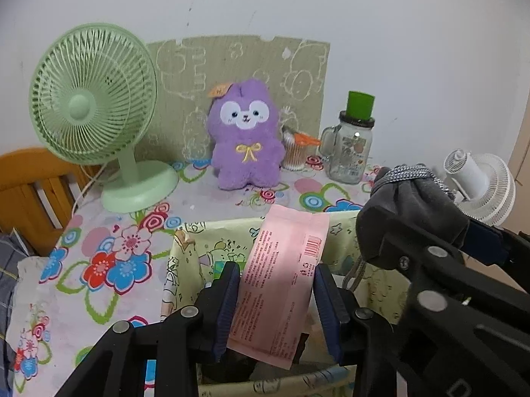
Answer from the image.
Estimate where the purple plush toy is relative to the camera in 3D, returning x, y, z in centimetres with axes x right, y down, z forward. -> -5.5, -16.2, 39.8
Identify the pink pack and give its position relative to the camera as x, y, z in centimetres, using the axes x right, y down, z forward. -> 0.0, 4.4, 11.7
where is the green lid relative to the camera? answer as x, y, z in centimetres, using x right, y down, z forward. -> 15.7, -18.7, 38.1
